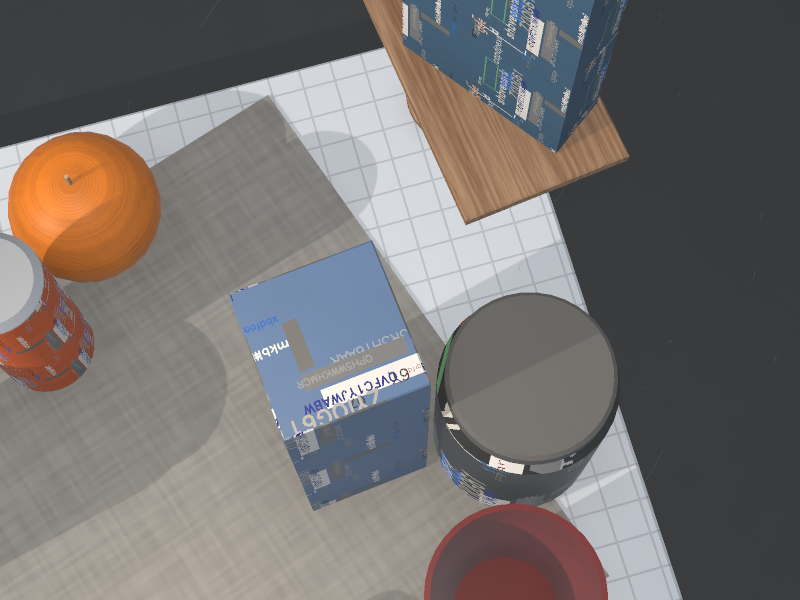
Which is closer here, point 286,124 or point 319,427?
point 319,427

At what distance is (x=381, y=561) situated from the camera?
839 mm

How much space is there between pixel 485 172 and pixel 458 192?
0.059ft

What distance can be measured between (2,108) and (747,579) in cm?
106.6

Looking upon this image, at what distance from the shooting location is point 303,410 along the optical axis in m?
0.65

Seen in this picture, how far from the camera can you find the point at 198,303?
2.888 ft

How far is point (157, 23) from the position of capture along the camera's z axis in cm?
193.7

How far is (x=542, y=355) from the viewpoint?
2.374 ft

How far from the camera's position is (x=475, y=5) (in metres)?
0.71

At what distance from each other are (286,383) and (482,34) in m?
0.20

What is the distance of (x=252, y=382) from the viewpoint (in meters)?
0.87

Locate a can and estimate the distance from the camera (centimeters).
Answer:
[39, 323], 76.1 centimeters

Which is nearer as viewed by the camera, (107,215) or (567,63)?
(567,63)

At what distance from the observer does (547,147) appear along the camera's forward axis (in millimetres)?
792

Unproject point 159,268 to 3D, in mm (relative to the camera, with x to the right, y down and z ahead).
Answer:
(-140, -18, 886)

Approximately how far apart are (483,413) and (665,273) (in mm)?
1163

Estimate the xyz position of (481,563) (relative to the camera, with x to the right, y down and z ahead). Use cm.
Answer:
(4.5, 14.4, 83.4)

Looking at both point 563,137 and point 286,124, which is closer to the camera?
point 563,137
